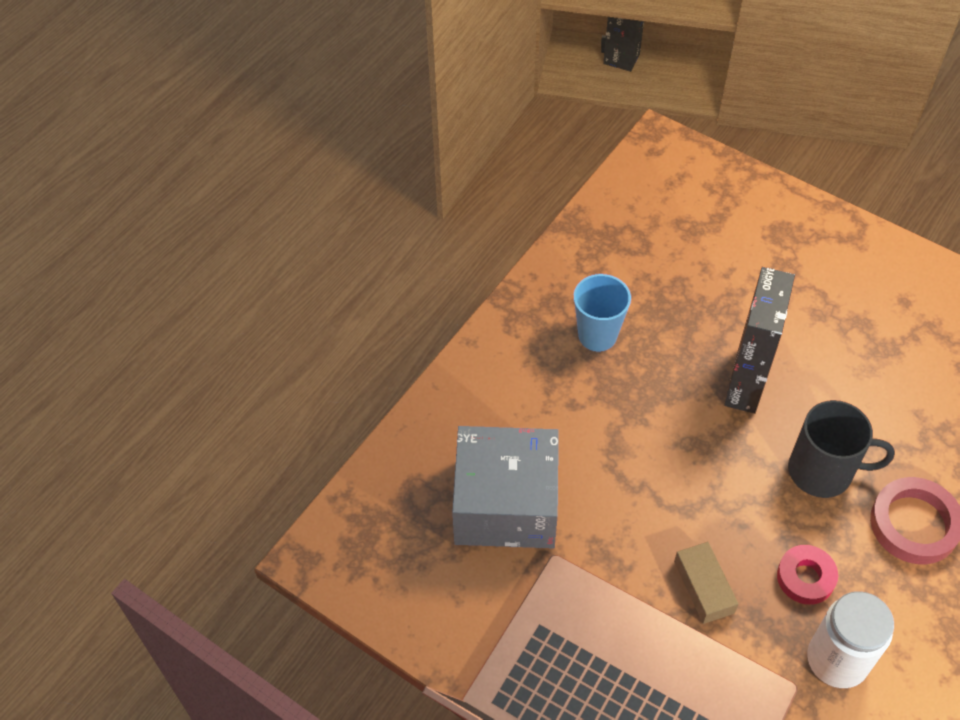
[request] is the camera less than 4 m away from the cup at pixel (600, 304)
A. No
B. Yes
[reply] B
[request] I wonder if the surface at (627, 663) is further away from the camera than the surface at (155, 72).
A. No
B. Yes
[reply] A
[request] Let me know whether the jar at pixel (850, 639) is farther from the camera than 3 m.
A. Yes
B. No
[reply] B
[request] What distance is there between the box at pixel (759, 339) and the cup at pixel (600, 304)?
A. 0.27 m
B. 0.51 m
C. 0.98 m
D. 0.14 m
[reply] A
[request] I want to know how far the surface at (430, 704) is from the camera.
A. 1.24 m
B. 2.20 m
[reply] B
[request] The surface at (549, 696) is how far from the camera?
A. 3.16 m
B. 2.13 m
C. 1.44 m
D. 0.97 m
[reply] C
[request] Distance from camera to the surface at (582, 610): does it exceed 0.9 m?
A. No
B. Yes
[reply] B
